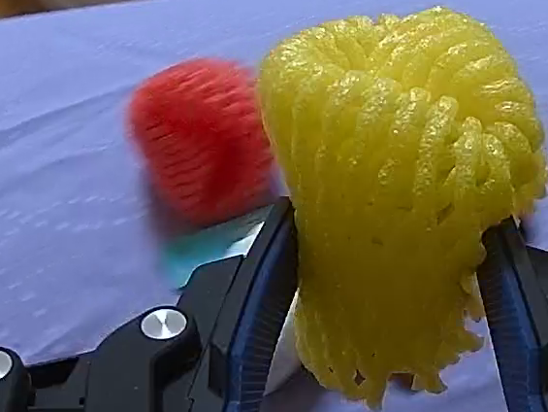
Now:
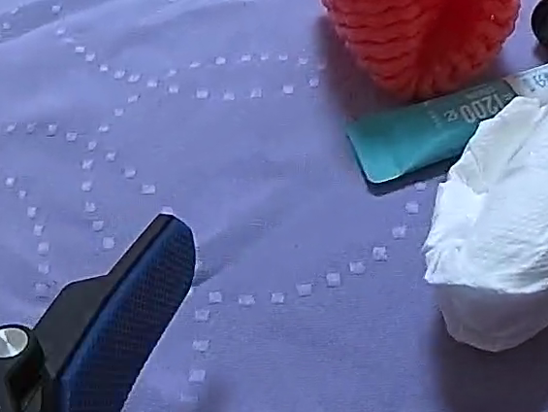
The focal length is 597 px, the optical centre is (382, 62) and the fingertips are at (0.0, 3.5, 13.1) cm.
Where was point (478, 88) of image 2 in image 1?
[251, 214]
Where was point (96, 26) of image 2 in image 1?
out of view
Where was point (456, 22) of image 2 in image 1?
[228, 168]
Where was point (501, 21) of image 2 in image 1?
[259, 165]
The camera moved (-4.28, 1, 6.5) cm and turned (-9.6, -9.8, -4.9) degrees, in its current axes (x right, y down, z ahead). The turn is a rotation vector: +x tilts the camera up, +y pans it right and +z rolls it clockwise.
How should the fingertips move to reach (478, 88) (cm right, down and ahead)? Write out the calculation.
In image 1: (251, 214)
Lens distortion: small
Corrected for the turn = (251, 214) rotated by (9.6, 9.8, 4.9) degrees = (350, 102)
Disparity in x = 350 - 478 = -128 px
Pixels from centre = 350 - 382 = -32 px
Depth = (focal length * move right - pixels from centre * move ahead) / disparity = (597 * (-4.28) - (-32) * 6.5) / (-128) = (-2555.16 - (-208)) / (-128) = -2347.16 / (-128) = 18.3 cm
Right of the camera = (x - centre x) * depth / focal length = (478 - 382) * 18.3 / 597 = 2.9 cm
Down from the camera = (y - centre y) * depth / focal length = (88 - 62) * 18.3 / 597 = 0.8 cm
From the fingertips = (right, down, depth) - fingertips = (2.9, 0.8, 18.3) - (0.0, 3.5, 13.1) = (2.9, -2.7, 5.2) cm
Would closing now pinch that exact spot? no
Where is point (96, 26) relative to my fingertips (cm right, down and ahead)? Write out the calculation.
In image 1: out of view, so can't triangulate
Estimated depth ≈ 21.4 cm
Right of the camera ≈ -11.2 cm
Down from the camera ≈ -1.4 cm
From the fingertips = (right, down, depth) - fingertips = (-11.2, -1.4, 21.4) - (0.0, 3.5, 13.1) = (-11.2, -4.9, 8.3) cm
Would closing now pinch that exact spot? no
